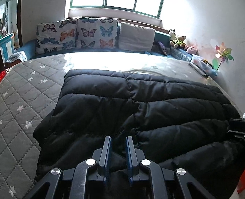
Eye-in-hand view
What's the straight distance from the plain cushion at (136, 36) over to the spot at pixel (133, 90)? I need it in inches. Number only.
78.3
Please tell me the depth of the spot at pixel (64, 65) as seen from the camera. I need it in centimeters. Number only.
41.3
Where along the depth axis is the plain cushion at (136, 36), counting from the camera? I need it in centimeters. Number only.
182.8
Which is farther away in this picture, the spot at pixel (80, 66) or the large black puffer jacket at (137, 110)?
spot at pixel (80, 66)
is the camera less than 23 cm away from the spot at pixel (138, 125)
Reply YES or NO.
YES.
